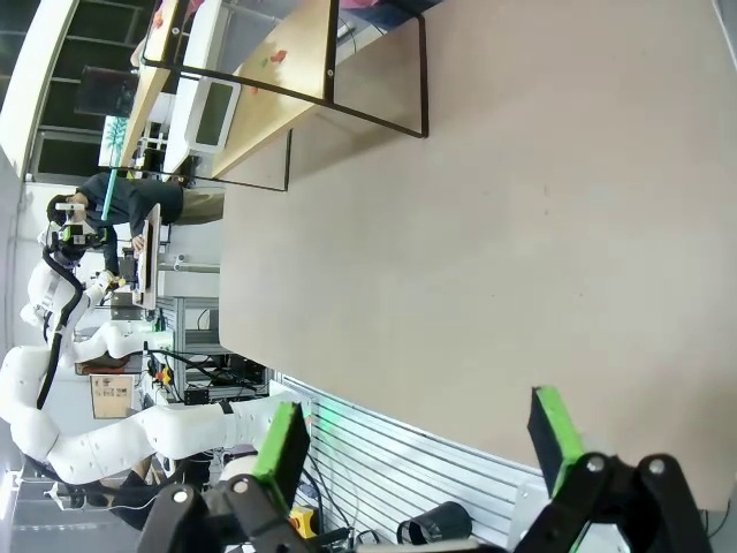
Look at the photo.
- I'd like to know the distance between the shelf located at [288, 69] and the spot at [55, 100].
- A straight line from the shelf located at [288, 69] to the spot at [55, 100] would be 569.4cm long.
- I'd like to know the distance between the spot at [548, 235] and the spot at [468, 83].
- A straight line from the spot at [548, 235] to the spot at [468, 83] would be 22.3cm long.
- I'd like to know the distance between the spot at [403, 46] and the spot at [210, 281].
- A straight line from the spot at [403, 46] to the spot at [210, 281] would be 299.5cm long.
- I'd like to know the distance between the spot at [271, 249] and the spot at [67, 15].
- A straight line from the spot at [271, 249] to the spot at [67, 15] would be 585.0cm long.
